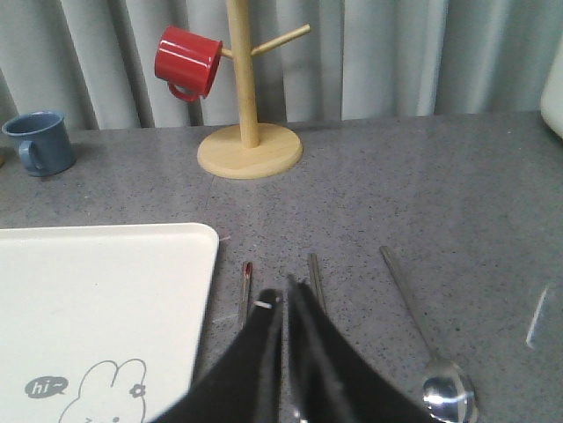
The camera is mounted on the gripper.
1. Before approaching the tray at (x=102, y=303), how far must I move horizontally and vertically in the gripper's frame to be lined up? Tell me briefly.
Go 6.5 inches to the left and 6.1 inches down.
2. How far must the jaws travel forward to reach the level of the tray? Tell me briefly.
Close to 9.4 inches.
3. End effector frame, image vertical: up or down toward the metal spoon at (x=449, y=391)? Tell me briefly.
Move down in the image.
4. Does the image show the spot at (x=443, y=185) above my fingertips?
Yes.
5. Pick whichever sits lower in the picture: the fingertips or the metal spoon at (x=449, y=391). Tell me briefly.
In the picture, the metal spoon at (x=449, y=391) appears lower than the fingertips.
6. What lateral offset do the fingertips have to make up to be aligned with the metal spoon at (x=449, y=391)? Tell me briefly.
4.6 inches to the right, roughly.
